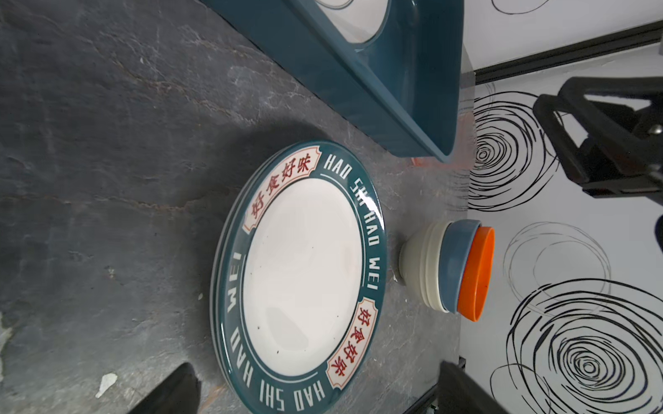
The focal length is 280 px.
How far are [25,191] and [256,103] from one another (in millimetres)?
134

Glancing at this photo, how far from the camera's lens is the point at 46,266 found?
0.372ft

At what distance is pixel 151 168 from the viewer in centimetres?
14.7

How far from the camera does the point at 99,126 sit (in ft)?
0.424

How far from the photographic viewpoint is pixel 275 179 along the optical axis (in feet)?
0.610

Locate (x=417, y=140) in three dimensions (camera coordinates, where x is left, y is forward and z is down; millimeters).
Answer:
(-84, 281, -61)

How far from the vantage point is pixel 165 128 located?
15.3 cm

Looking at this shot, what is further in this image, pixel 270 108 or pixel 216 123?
pixel 270 108

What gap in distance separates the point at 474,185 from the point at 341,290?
0.668 m

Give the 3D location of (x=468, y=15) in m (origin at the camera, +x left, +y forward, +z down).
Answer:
(-0.313, 0.669, -0.410)

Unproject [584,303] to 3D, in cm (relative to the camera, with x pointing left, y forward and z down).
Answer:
(-54.7, 62.7, 19.6)

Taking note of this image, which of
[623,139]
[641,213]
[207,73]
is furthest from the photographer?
[641,213]

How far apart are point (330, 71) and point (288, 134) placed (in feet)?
0.192

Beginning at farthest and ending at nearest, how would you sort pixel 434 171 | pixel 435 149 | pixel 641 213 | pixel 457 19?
1. pixel 641 213
2. pixel 434 171
3. pixel 457 19
4. pixel 435 149

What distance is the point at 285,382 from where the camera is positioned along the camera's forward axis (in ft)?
0.672

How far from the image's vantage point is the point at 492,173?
78.4cm

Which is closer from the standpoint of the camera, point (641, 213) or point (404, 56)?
point (404, 56)

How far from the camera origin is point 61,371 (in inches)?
4.59

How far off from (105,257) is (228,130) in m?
0.098

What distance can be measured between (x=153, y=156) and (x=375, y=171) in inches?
9.86

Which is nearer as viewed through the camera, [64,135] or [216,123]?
[64,135]

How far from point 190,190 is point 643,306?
33.13 inches

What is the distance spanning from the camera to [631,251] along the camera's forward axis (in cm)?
60.5
